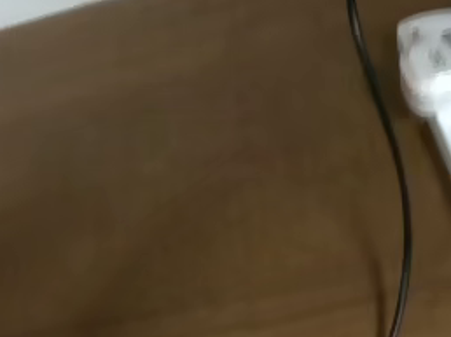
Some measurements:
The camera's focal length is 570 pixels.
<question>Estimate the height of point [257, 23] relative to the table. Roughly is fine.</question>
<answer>0 mm</answer>
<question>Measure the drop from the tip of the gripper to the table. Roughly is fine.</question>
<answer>276 mm</answer>
